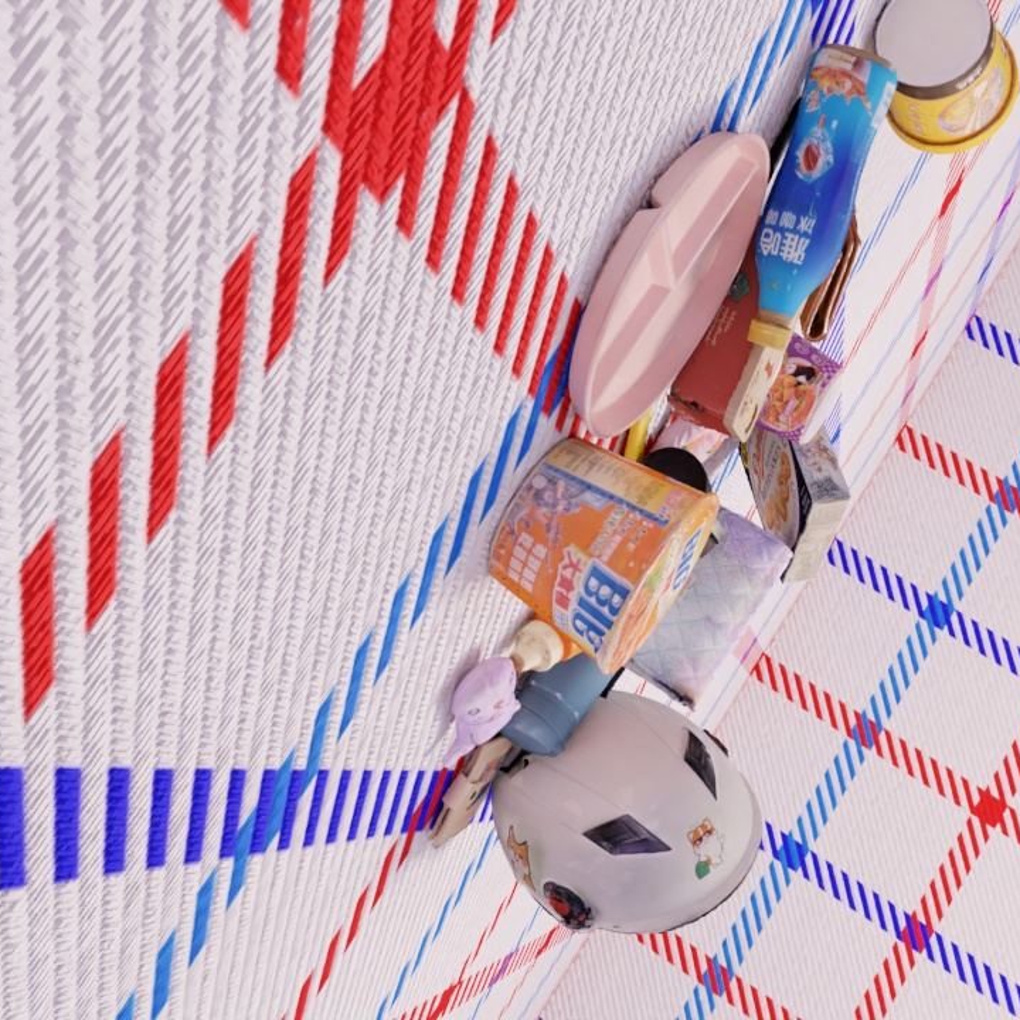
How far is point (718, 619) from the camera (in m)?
1.281
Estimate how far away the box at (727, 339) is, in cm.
104.1
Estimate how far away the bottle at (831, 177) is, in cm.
95.7
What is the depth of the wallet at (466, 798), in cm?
117.4
